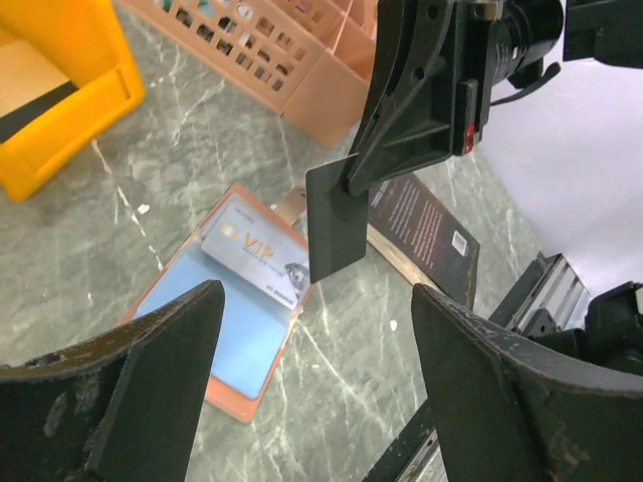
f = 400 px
- depth reading for the dark grey card at x=338, y=213 (inches): 10
- the thin grey credit card at x=242, y=240 estimated length (inches): 4
- the thin grey credit card at x=242, y=240 depth (from camera) (inches): 12
